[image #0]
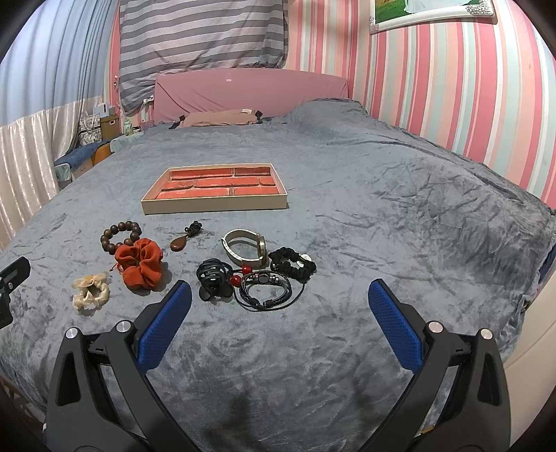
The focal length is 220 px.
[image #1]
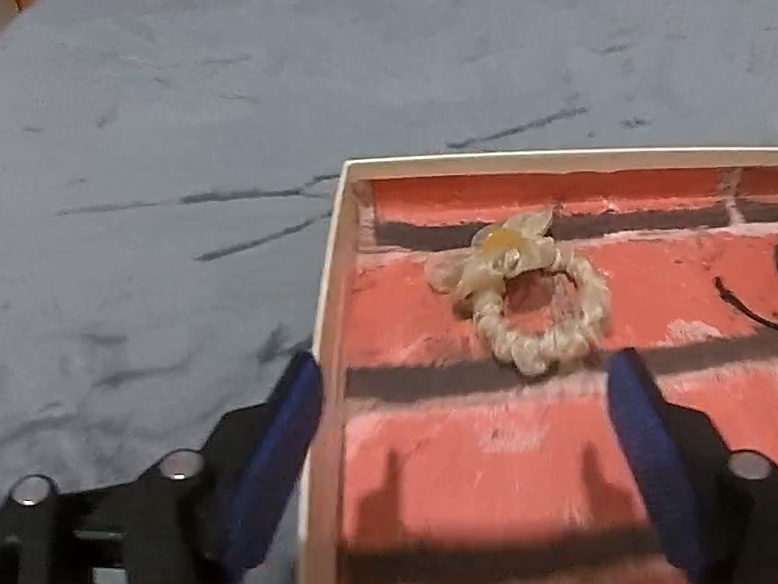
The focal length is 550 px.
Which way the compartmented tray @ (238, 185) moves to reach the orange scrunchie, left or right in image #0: left.
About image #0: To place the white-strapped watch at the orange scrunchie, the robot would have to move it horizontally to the left in the image.
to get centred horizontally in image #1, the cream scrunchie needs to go left.
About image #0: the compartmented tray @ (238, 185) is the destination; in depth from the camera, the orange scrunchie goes farther
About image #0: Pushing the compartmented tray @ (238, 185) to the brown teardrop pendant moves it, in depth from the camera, closer
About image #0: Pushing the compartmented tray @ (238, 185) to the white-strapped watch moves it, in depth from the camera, closer
